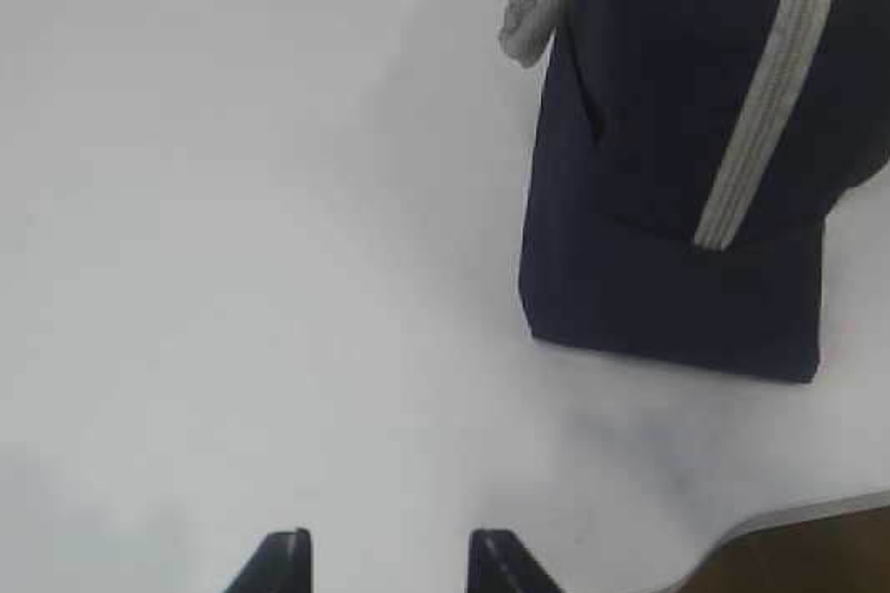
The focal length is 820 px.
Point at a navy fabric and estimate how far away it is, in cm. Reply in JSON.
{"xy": [647, 87], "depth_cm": 29.5}
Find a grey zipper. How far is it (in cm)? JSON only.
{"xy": [798, 25], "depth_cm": 26.5}
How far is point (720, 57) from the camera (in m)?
0.277
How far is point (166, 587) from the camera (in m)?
0.363
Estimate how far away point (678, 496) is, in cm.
37.2
